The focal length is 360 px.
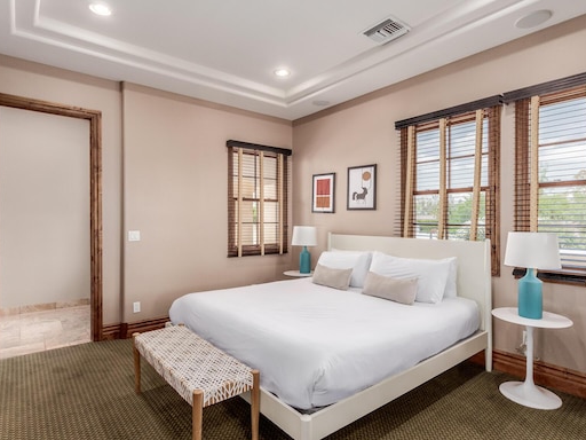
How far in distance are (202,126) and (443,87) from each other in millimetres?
2736

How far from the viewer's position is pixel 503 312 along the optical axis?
8.82 feet

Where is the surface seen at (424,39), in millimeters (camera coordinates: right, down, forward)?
(1099, -1507, 3030)

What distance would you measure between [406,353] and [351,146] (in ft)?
9.14

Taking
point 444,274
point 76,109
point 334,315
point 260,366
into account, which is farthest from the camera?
point 76,109

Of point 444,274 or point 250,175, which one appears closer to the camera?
point 444,274

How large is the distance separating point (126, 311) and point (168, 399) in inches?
62.2

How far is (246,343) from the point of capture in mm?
2250

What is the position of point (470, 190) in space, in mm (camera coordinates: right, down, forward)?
(1626, -265, 3271)

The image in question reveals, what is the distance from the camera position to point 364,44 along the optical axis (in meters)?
3.29

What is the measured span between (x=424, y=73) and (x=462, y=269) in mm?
1979

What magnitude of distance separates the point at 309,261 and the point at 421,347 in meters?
2.44

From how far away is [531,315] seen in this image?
99.1 inches

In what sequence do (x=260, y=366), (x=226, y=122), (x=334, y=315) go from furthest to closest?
(x=226, y=122)
(x=334, y=315)
(x=260, y=366)

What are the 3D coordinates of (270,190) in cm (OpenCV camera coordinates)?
(-31, -41, 512)

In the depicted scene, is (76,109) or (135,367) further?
(76,109)

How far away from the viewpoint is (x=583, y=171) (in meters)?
2.62

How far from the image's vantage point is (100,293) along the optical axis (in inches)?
148

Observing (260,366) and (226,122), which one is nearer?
(260,366)

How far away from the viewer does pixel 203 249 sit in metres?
4.45

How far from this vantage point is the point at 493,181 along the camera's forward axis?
10.1ft

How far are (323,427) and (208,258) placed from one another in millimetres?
2994

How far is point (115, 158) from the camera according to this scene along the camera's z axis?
3.86 meters
